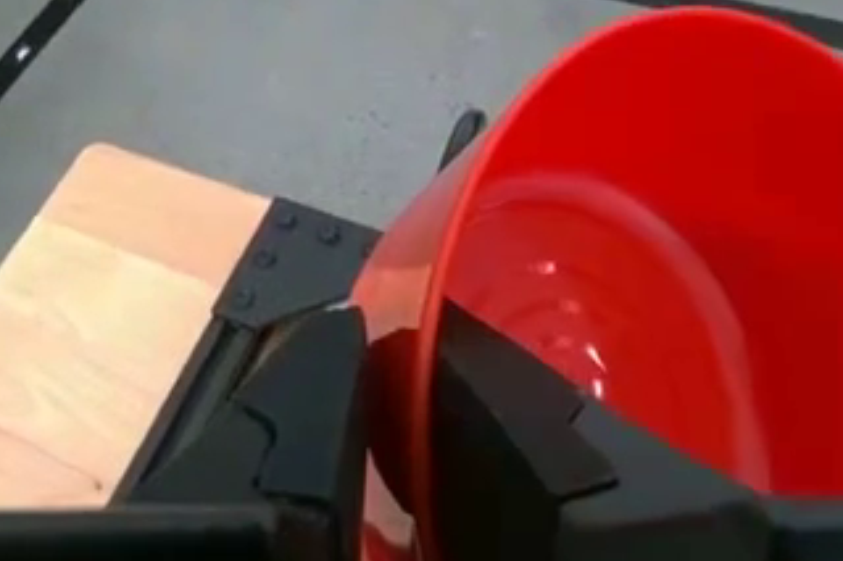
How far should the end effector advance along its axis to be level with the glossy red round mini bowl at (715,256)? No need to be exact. 0.04 m in the pointing direction.
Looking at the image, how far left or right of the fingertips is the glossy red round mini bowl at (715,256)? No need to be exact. Maybe 0.06 m right.
